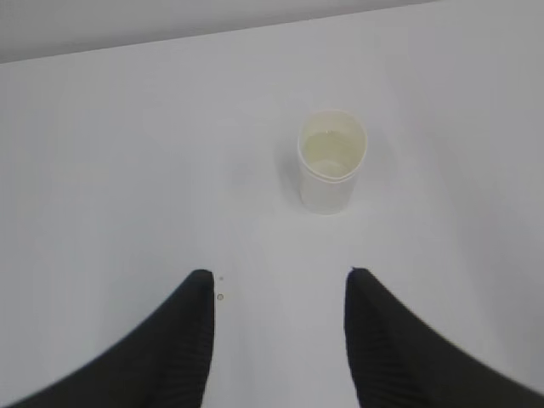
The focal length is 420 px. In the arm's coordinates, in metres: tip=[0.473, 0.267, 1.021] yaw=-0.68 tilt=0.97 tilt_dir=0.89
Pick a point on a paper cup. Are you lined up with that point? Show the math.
Paper cup: at (331, 162)
Where the gripper would land if lowered vertically: below the image
Gap right in the image ≈ 0.058 m
Gap up in the image ≈ 0.228 m
Image right, in the arm's axes = (cos(yaw), sin(yaw)) = (cos(-0.68), sin(-0.68)) = (0.778, -0.629)
Image up, in the arm's axes = (-sin(yaw), cos(yaw)) = (0.629, 0.778)
Move = gap right * image right + gap up * image up = 0.058 * (0.778, -0.629) + 0.228 * (0.629, 0.778) = (0.189, 0.141) m
Target = tip + move = (0.473, 0.267) + (0.189, 0.141) = (0.662, 0.408) m
Length of the move = sqrt(0.189^2 + 0.141^2) = 0.236 m
Lined up (within 0.02 m)? 0.236 >= 0.02, so no
